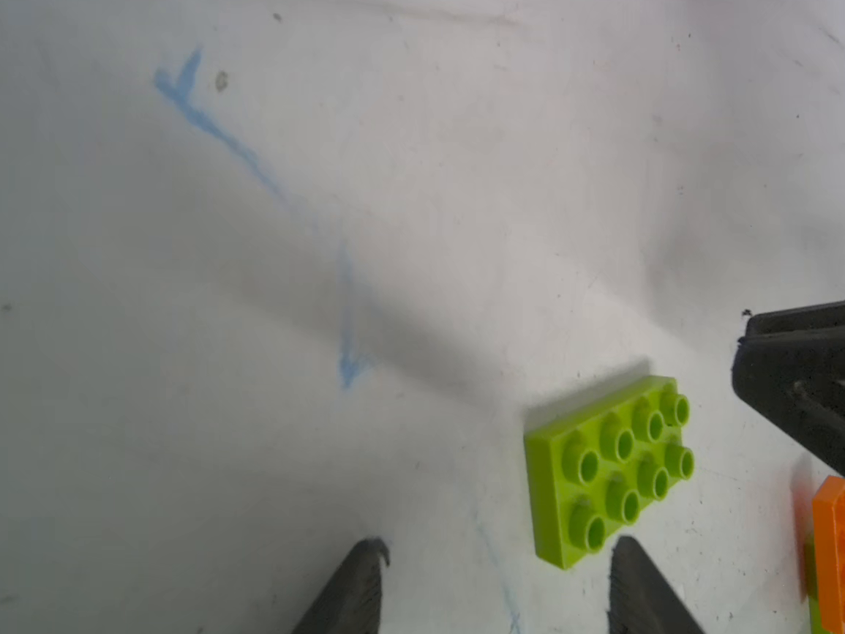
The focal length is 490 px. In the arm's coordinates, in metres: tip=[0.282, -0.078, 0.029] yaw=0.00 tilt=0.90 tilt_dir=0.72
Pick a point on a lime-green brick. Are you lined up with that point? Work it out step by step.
Lime-green brick: pixel (606, 457)
Where the gripper would land, going straight down: (423, 532)
Offset right in the image ≈ 0.054 m
Offset up in the image ≈ 0.007 m
Image right, in the arm's axes = (cos(yaw), sin(yaw)) = (cos(0.00), sin(0.00)) = (1.000, 0.000)
Image up, in the arm's axes = (-sin(yaw), cos(yaw)) = (0.000, 1.000)
Move = offset right × image right + offset up × image up = 0.054 × (1.000, 0.000) + 0.007 × (0.000, 1.000) = (0.054, 0.007) m
Target = tip + move = (0.282, -0.078) + (0.054, 0.007) = (0.336, -0.071) m
Length of the move = √(0.054² + 0.007²) = 0.054 m
Lined up (within 0.02 m)? 0.054 ≥ 0.02, so no
